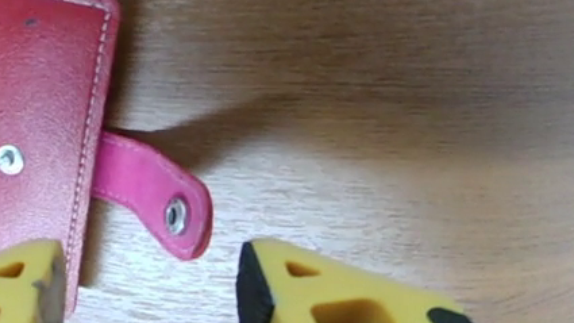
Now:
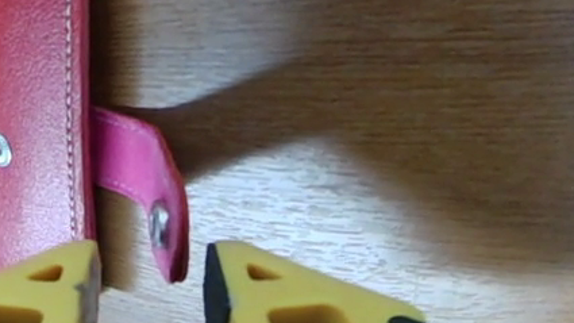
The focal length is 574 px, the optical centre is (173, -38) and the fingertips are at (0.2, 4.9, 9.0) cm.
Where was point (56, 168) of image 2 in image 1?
[66, 176]
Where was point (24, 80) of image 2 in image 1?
[48, 101]
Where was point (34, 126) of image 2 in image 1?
[52, 140]
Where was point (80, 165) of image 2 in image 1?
[89, 175]
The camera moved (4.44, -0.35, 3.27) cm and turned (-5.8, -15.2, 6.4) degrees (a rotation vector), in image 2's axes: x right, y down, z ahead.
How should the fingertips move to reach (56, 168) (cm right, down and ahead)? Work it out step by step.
In image 1: (66, 176)
Lens distortion: small
With the camera's turn undone = (66, 176) rotated by (5.8, 15.2, -6.4) degrees = (241, 112)
Parallax in x = 241 - 56 = 185 px
Pixels from centre = 241 - 173 = 68 px
Depth = (focal length * move right - pixels from centre * move ahead) / parallax = (574 * 4.44 - 68 * 3.27) / 185 = (2548.56 - 222.36) / 185 = 2326.2 / 185 = 12.6 cm
Right of the camera ≈ -2.8 cm
Down from the camera ≈ 4.8 cm
Offset = (right, down, depth) - fingertips = (-2.8, 4.8, 12.6) - (0.2, 4.9, 9.0) = (-3.0, -0.1, 3.6) cm
Would closing now pinch that exact spot? no
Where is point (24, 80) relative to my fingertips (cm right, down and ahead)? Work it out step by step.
In image 1: (48, 101)
Lens distortion: small
With the camera's turn undone = (48, 101) rotated by (5.8, 15.2, -6.4) degrees = (215, 43)
Parallax in x = 215 - 24 = 191 px
Pixels from centre = 215 - 173 = 42 px
Depth = (focal length * move right - pixels from centre * move ahead) / parallax = (574 * 4.44 - 42 * 3.27) / 191 = (2548.56 - 137.34) / 191 = 2411.22 / 191 = 12.6 cm
Right of the camera ≈ -3.4 cm
Down from the camera ≈ 2.7 cm
Offset = (right, down, depth) - fingertips = (-3.4, 2.7, 12.6) - (0.2, 4.9, 9.0) = (-3.6, -2.2, 3.6) cm
Would closing now pinch that exact spot? no
